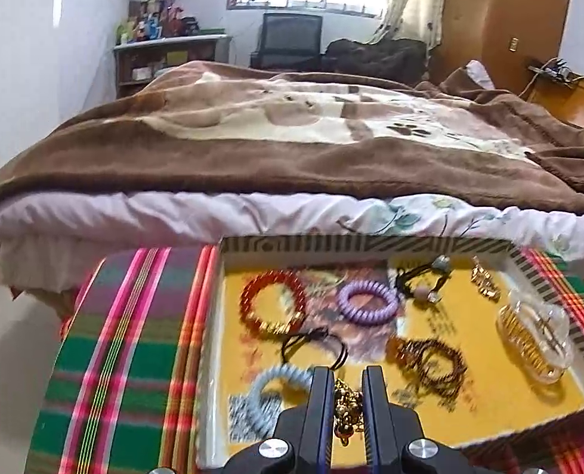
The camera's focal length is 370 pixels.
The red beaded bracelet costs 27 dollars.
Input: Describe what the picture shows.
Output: A gripper holds a gold-coloured trinket over a shallow box of bracelets, hair ties and other small accessories, with a blanket-covered bed behind it.
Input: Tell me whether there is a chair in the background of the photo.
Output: Yes, there is a dark chair in the background.
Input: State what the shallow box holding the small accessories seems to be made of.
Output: It seems to be made of cardboard.
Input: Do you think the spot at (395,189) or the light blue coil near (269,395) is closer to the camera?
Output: the light blue coil near (269,395)
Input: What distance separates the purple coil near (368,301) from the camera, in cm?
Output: about 32.4 cm
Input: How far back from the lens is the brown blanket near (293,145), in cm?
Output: about 81.3 cm
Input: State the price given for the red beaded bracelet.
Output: 27 dollars
